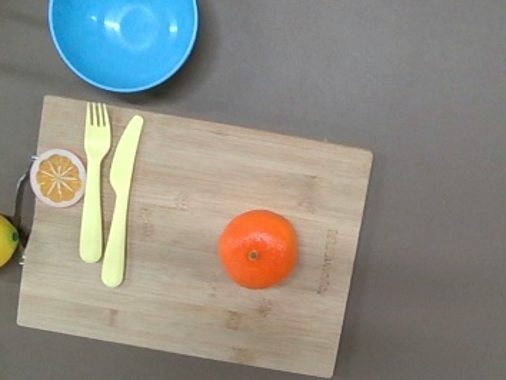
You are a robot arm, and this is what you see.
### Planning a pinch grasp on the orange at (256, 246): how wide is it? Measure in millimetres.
Just about 71 mm.

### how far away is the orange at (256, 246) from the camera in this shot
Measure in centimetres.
The depth is 49.9 cm.

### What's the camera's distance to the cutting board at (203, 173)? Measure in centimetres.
The cutting board at (203, 173) sits about 55.1 cm away.

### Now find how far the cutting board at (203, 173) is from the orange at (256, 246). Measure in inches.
Roughly 4.0 in in a straight line.

